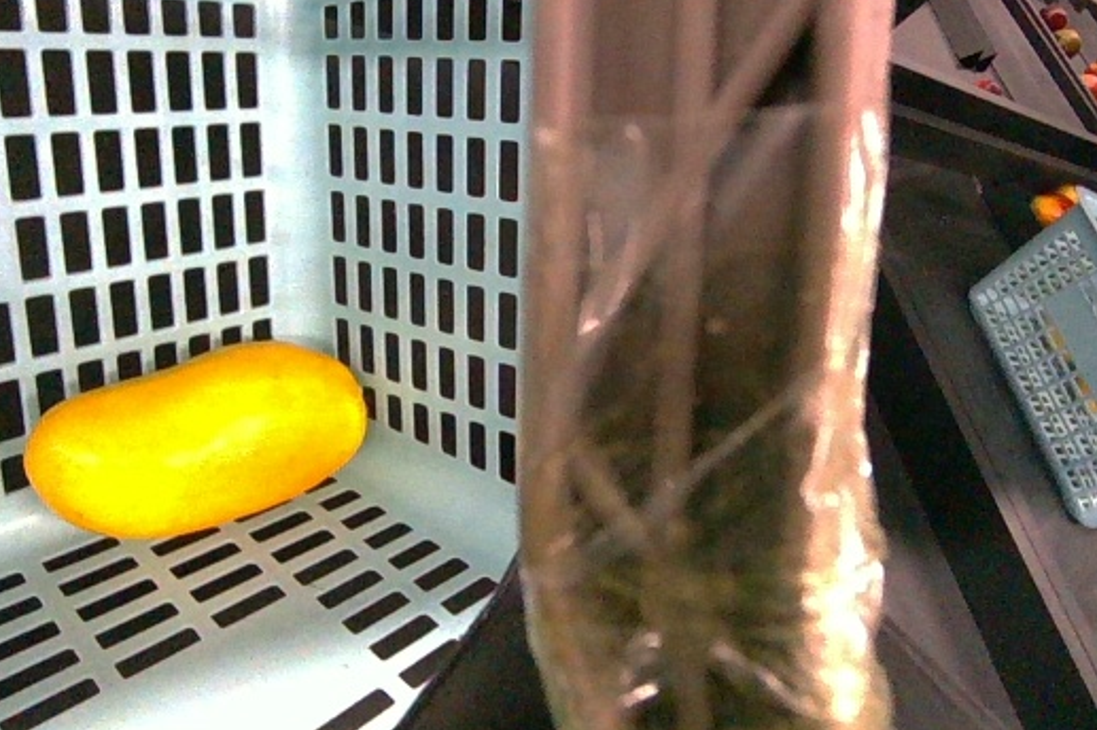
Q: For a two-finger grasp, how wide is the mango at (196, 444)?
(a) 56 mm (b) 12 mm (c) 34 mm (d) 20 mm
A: a
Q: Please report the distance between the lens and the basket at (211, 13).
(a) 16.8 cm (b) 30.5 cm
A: b
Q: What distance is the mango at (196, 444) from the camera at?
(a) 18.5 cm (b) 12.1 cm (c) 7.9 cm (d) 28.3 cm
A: d
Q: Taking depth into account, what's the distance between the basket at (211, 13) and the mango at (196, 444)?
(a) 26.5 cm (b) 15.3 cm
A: b
